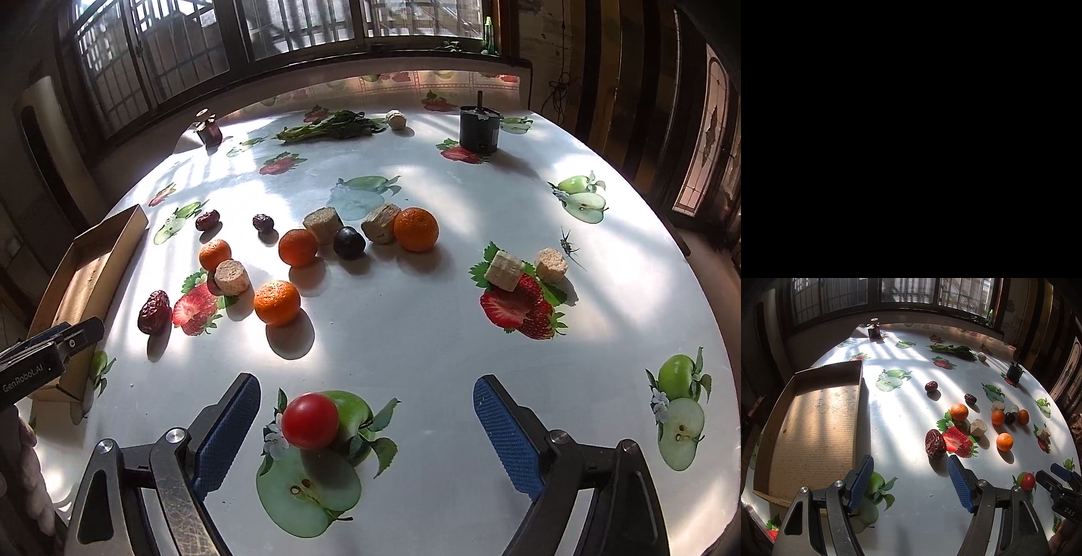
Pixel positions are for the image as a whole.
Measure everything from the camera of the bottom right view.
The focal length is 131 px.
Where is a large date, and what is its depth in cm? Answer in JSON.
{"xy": [935, 443], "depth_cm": 16.7}
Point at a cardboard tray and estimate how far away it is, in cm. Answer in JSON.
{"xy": [811, 427], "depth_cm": 18.8}
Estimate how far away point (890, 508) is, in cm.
13.3
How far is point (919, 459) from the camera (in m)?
0.18
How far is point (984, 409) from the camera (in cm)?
25.0
